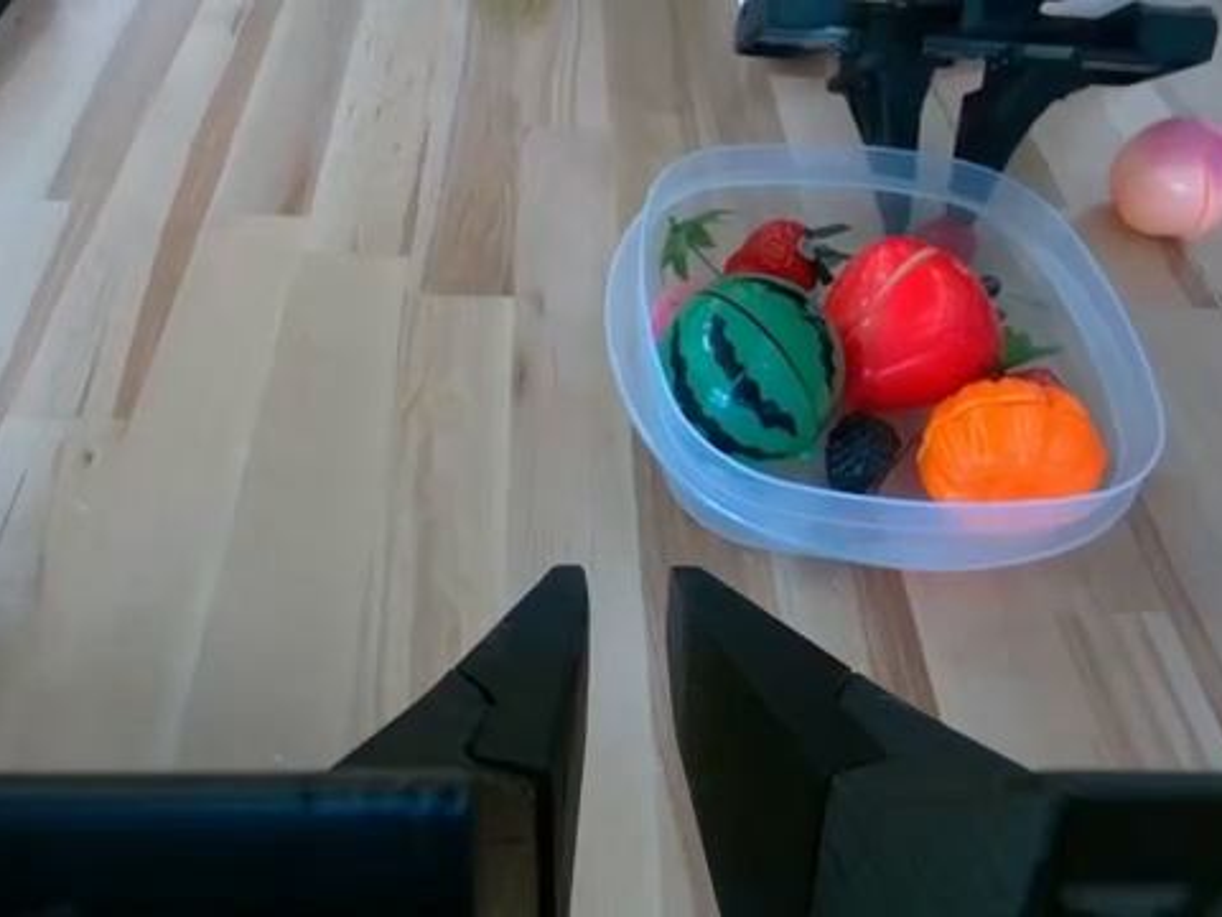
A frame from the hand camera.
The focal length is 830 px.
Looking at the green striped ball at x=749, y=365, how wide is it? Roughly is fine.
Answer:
5 cm
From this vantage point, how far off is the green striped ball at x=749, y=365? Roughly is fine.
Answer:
24 cm
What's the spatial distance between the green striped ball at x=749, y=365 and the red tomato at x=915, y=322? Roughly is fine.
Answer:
6 cm
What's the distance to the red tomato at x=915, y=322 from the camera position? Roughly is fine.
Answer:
25 cm
